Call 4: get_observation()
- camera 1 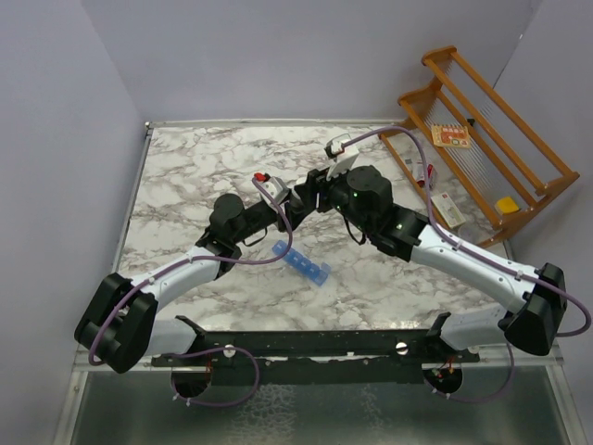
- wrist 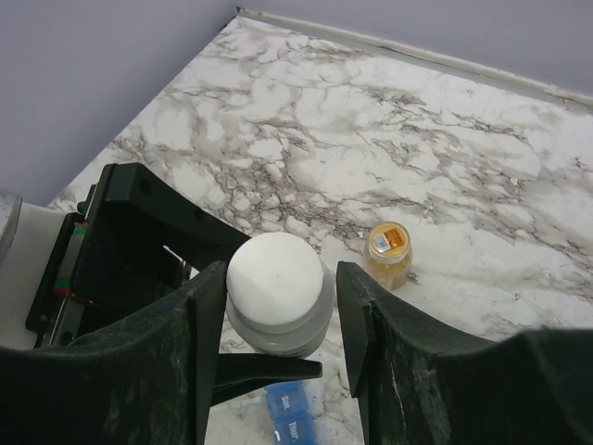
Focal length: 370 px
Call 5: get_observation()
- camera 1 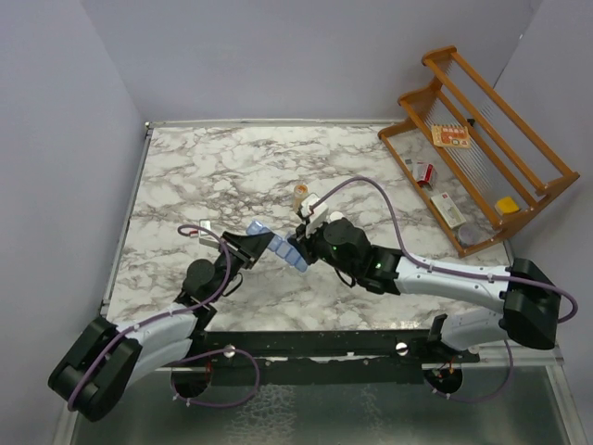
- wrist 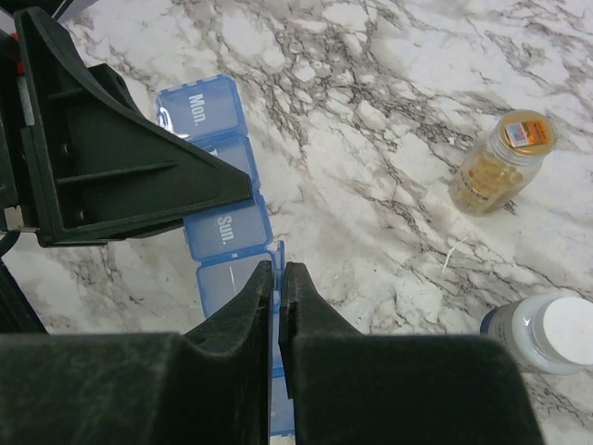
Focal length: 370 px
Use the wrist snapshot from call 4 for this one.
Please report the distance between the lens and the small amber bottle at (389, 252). Approximately 13.5 in.
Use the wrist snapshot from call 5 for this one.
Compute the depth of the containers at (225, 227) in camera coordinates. Approximately 6.8 in.
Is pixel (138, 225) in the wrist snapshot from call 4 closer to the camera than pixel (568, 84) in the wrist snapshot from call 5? Yes.
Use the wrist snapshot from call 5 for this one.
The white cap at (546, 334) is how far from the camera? Approximately 8.2 in.
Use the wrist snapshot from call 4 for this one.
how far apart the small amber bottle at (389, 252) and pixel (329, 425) Approximately 7.4 in.
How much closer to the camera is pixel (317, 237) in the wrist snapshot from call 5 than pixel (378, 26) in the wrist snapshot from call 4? 11.0 in.
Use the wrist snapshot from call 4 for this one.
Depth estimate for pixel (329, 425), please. Approximately 14.5 in.
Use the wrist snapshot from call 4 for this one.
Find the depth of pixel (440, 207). Approximately 18.0 in.
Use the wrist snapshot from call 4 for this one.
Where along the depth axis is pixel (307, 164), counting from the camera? Approximately 20.7 in.
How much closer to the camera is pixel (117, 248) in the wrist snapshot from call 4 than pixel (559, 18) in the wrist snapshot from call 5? 9.4 in.
